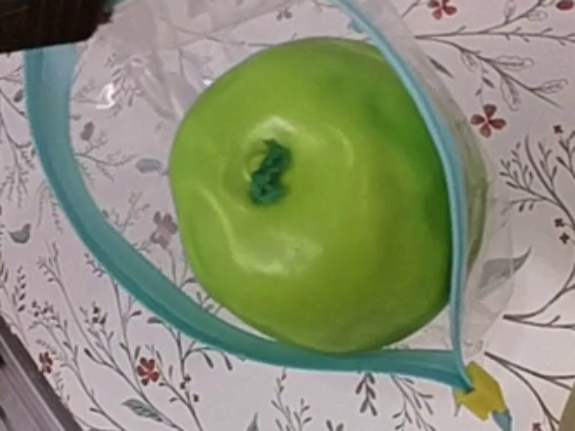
**how far is it the light blue zipper at pixel (89, 245) to point (294, 105)
(in mm) A rough figure will do. Just the number.**
63

**Quick one: how much further out is point (522, 377) than the light blue zipper at pixel (89, 245)? (in mm) A rough figure will do. Just the number.**
74

**Which of the green apple at pixel (315, 195) and point (461, 2) is the camera farther from?**
point (461, 2)

